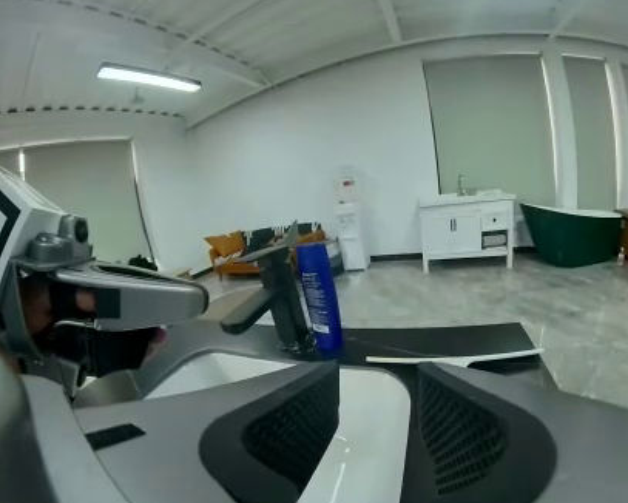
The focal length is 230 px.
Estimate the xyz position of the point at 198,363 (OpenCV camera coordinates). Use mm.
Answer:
(-248, 227, 460)

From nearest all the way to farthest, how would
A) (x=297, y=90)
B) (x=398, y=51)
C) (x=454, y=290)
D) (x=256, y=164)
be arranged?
(x=454, y=290)
(x=398, y=51)
(x=297, y=90)
(x=256, y=164)

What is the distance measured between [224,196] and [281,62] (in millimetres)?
2194

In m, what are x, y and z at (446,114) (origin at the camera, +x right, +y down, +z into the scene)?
(1.458, -1.624, 2.166)

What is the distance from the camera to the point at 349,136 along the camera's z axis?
2721 millimetres

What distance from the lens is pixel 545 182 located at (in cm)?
180.6

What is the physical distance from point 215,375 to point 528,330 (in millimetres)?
1677

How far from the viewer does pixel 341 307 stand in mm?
2065

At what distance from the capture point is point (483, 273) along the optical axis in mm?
1890

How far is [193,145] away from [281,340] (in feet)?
14.95

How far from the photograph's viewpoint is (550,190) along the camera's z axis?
1.80m

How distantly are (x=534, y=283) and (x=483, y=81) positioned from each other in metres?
2.36

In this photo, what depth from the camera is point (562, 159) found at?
1564 mm

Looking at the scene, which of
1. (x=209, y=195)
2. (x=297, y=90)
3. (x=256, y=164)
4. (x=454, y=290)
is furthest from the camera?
(x=209, y=195)

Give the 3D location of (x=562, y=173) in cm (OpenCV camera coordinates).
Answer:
(274.6, -92.4, 160.8)

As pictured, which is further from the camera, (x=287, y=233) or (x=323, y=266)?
(x=287, y=233)

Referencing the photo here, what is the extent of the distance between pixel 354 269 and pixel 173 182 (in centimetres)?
325.2

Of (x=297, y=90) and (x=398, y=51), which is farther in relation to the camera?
(x=297, y=90)

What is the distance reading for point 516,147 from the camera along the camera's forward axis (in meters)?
1.88

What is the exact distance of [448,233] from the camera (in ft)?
6.78

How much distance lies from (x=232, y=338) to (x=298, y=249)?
289 mm

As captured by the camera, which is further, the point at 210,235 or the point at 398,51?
the point at 210,235

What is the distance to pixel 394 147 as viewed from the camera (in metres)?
2.51
